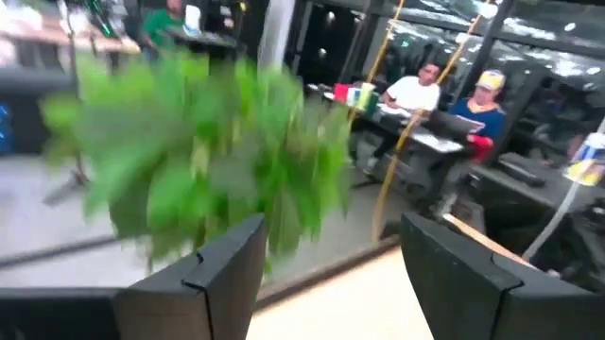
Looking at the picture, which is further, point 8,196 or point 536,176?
point 8,196

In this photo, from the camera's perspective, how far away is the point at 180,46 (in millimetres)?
2966

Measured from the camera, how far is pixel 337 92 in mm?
2914

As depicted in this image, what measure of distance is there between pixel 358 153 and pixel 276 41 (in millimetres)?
1678

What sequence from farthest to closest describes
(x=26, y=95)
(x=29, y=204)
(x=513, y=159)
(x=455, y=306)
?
1. (x=26, y=95)
2. (x=29, y=204)
3. (x=513, y=159)
4. (x=455, y=306)

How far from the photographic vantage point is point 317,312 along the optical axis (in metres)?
0.568

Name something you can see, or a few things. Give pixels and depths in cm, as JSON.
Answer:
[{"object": "table", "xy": [437, 143], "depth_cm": 226.5}]

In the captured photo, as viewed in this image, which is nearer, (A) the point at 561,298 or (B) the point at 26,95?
(A) the point at 561,298

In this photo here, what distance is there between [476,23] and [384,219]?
2.347 m

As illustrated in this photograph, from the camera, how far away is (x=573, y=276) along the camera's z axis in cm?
89.4

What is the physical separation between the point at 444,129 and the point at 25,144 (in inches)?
125.34

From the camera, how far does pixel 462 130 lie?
7.760 ft

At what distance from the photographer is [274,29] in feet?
11.606

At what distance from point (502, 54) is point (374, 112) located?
1.626 m

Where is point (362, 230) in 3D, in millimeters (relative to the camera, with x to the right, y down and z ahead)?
(481, 486, 2576)

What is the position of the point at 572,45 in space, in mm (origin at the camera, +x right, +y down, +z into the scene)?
(2487, -1188, 2821)

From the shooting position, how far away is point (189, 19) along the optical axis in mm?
3105

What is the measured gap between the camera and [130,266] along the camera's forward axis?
1641mm
